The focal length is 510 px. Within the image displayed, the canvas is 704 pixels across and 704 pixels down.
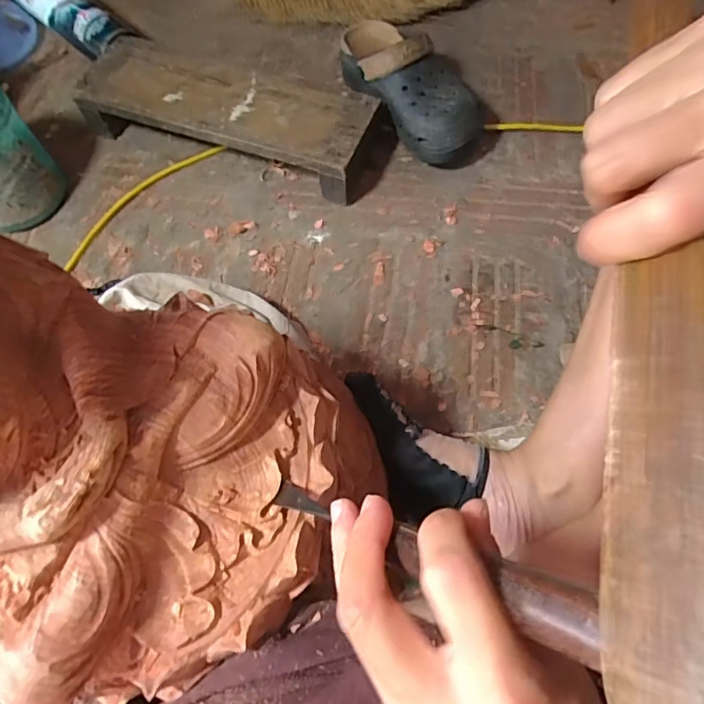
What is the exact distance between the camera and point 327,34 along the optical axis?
2.136 ft

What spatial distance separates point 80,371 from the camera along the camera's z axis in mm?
249

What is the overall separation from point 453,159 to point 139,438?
457 millimetres

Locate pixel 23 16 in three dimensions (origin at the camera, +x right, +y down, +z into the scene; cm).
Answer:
(-43.1, -44.0, 66.5)

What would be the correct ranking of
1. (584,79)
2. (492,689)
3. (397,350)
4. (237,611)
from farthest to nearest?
1. (584,79)
2. (397,350)
3. (237,611)
4. (492,689)

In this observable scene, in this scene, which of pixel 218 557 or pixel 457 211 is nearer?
pixel 218 557

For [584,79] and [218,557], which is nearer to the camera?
[218,557]

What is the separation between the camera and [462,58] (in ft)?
2.080

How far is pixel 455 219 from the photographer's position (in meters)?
0.539

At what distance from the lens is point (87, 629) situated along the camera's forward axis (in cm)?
23.3

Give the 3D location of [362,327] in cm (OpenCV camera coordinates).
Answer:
(1.0, -2.4, 49.9)

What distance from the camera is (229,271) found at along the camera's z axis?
528mm

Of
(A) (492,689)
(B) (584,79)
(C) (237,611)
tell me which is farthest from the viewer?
(B) (584,79)

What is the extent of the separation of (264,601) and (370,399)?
6.19 inches

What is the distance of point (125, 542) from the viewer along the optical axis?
24.5 cm

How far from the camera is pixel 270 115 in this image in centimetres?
53.0

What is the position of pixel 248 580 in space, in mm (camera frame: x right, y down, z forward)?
(-54, 119, 264)

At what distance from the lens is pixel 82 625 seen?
232mm

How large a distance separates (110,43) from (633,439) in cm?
68.4

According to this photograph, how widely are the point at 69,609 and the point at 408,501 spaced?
0.213 m

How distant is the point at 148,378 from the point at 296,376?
8.7 cm

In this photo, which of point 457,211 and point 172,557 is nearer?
point 172,557
